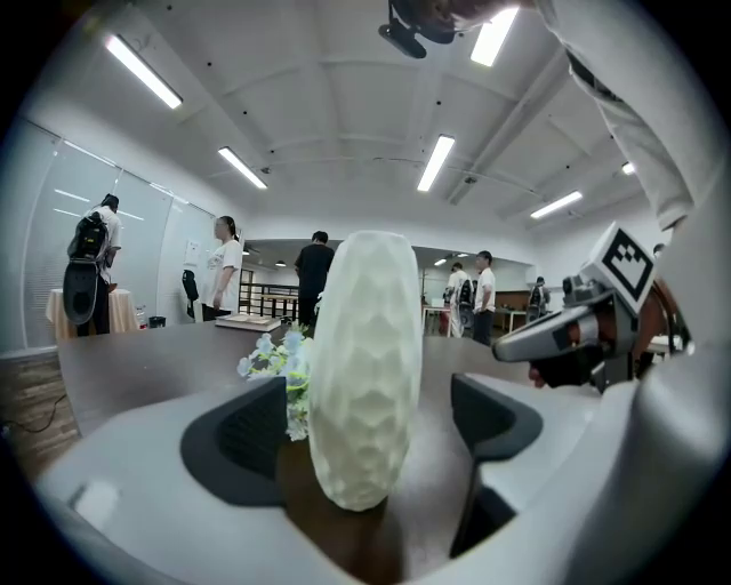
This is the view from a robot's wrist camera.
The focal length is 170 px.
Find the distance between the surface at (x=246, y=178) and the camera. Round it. About 300 centimeters.
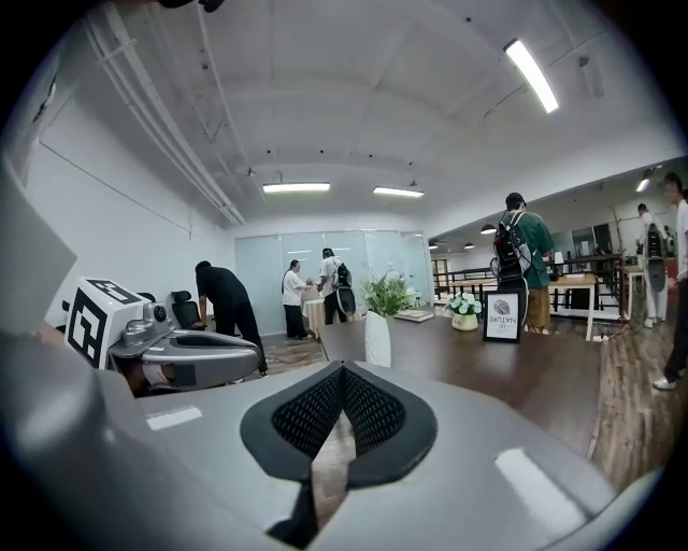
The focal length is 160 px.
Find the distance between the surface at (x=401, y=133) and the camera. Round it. About 242 centimeters.
